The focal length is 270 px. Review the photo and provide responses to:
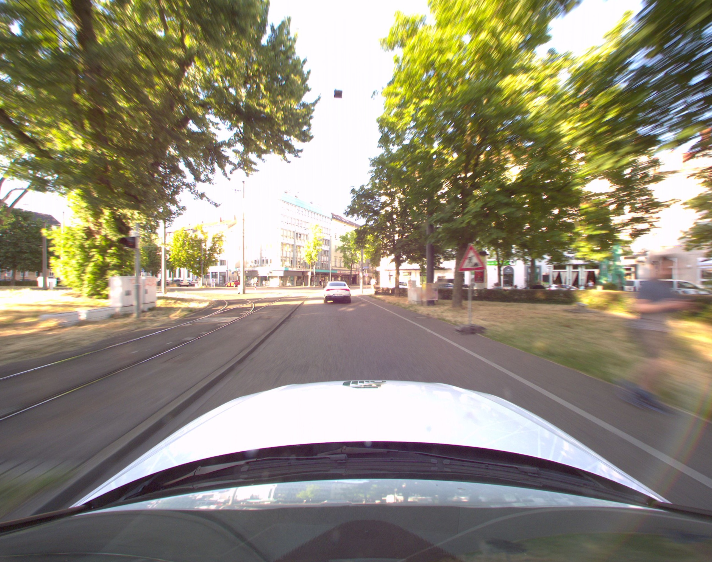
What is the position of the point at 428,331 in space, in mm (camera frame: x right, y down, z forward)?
(1946, 1478, 7721)

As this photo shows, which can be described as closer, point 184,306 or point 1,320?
point 1,320

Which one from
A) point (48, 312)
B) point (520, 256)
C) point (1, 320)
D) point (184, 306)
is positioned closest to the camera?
point (1, 320)

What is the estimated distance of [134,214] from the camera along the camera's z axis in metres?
11.5

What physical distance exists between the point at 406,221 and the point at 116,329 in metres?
14.1

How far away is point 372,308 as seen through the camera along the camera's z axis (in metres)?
14.2

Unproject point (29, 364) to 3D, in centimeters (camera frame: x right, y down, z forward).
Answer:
(-575, 146, 462)

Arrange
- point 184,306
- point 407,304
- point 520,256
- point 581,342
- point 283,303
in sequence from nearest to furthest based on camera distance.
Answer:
point 581,342, point 184,306, point 407,304, point 283,303, point 520,256

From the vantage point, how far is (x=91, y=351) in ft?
18.3

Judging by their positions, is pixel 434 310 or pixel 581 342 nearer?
pixel 581 342

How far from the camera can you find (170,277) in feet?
240

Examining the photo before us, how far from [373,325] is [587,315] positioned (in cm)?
730

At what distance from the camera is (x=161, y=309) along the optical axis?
11.4 meters

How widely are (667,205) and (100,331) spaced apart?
1689 cm

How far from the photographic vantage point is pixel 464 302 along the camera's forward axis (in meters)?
14.4

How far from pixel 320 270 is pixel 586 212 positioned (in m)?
58.0

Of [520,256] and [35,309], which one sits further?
[520,256]

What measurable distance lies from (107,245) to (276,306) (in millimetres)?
8065

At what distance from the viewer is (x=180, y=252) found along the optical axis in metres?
46.2

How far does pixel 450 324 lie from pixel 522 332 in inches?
88.5

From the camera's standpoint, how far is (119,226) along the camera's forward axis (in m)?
12.5

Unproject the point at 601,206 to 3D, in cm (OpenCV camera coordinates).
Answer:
(894, -266, 990)

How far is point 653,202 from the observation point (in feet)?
27.0
